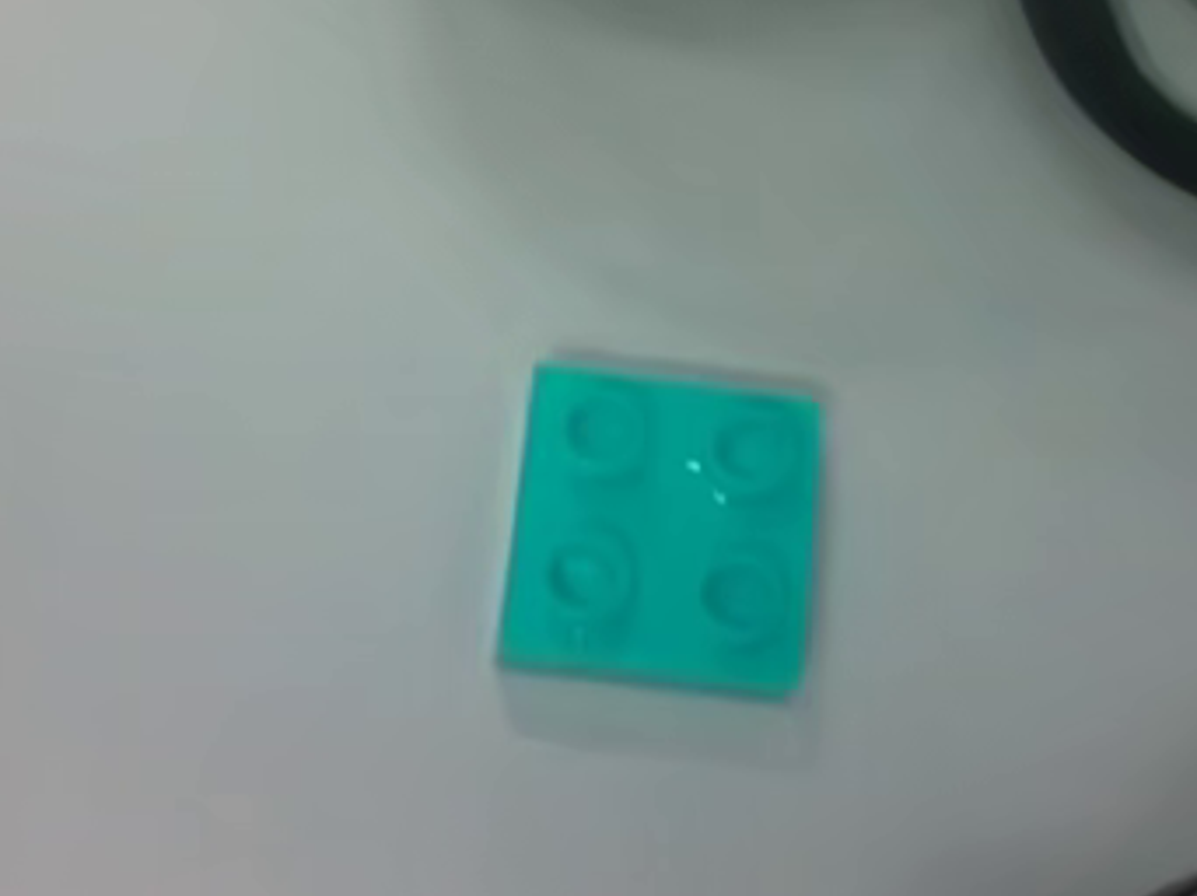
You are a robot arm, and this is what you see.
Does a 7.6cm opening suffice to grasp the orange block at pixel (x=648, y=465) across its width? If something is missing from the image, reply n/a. n/a
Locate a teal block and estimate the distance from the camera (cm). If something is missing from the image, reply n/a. (x=659, y=526), 22.4cm
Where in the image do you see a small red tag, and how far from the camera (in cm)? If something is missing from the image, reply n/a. n/a
